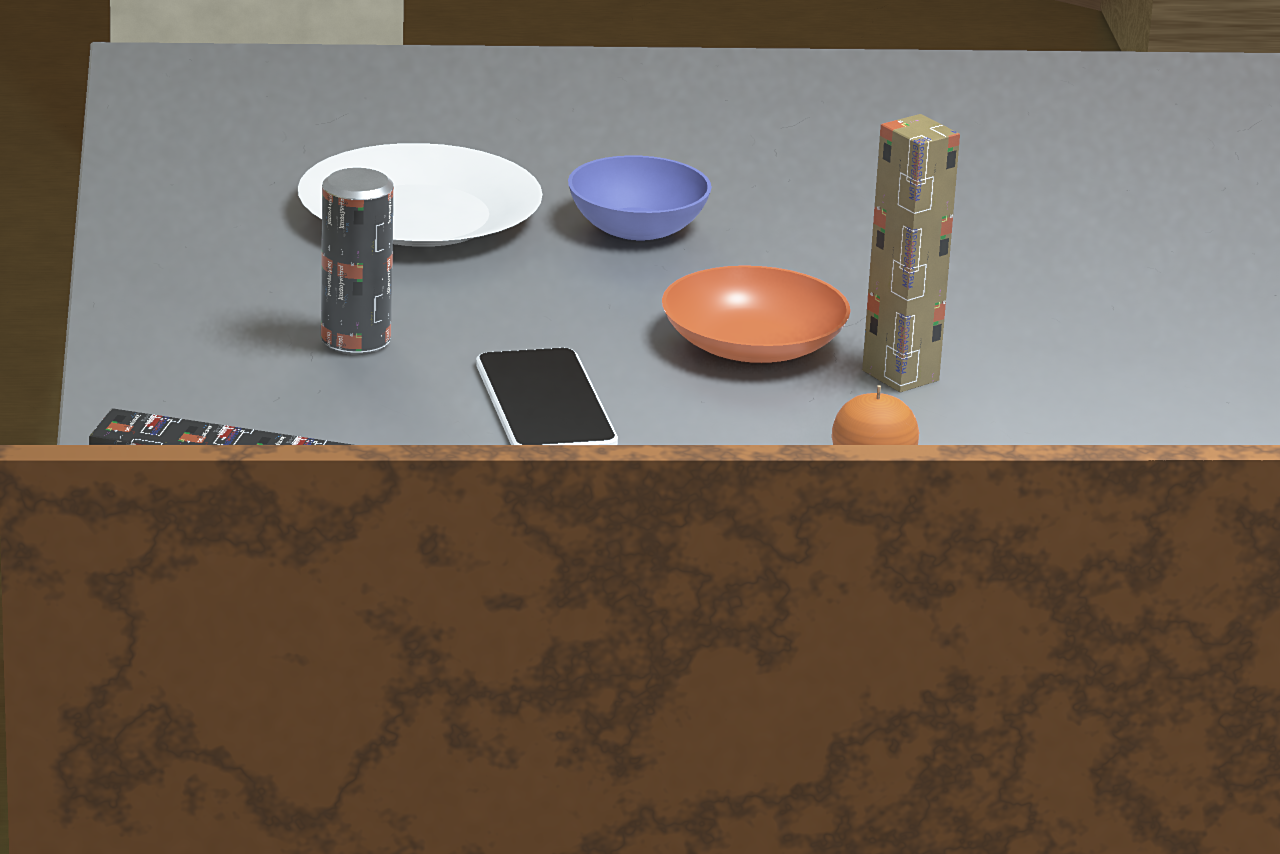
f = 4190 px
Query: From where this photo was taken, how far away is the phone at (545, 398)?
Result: 3.09 m
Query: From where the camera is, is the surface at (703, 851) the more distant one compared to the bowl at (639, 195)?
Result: no
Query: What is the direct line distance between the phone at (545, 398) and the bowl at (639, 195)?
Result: 0.38 m
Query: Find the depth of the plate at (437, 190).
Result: 3.43 m
